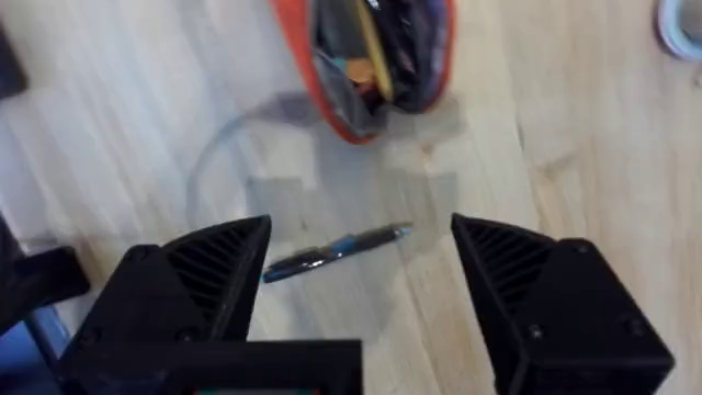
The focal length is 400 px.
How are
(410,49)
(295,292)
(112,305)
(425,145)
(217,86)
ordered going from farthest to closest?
(295,292) > (425,145) > (217,86) > (410,49) > (112,305)

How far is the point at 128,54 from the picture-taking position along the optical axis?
1.048 ft

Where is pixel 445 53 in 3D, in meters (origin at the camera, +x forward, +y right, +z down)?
(0.251, 0.056, -0.087)

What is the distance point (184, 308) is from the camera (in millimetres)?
121

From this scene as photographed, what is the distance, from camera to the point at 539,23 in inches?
13.29

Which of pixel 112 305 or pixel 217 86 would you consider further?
pixel 217 86

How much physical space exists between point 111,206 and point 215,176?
0.310ft

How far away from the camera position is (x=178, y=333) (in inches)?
4.43

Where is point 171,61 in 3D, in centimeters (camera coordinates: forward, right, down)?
(32.3, -14.8, -10.5)

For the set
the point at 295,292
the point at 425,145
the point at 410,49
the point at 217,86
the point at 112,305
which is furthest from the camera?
the point at 295,292

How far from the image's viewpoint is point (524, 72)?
347 mm

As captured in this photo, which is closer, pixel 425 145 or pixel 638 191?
pixel 425 145

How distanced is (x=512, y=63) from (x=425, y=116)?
87 millimetres

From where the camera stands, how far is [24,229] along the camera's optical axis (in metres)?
0.347

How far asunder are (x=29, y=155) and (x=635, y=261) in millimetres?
565

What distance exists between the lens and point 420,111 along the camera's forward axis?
31.1cm

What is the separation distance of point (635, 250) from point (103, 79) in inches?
20.08

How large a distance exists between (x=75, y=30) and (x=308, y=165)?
0.209 metres

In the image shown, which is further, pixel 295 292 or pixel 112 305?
pixel 295 292

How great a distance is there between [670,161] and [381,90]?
0.290 metres

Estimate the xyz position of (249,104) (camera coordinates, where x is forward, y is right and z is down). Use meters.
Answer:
(0.336, -0.089, -0.073)

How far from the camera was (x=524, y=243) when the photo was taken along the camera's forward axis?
5.96 inches

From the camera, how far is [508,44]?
34.0 cm
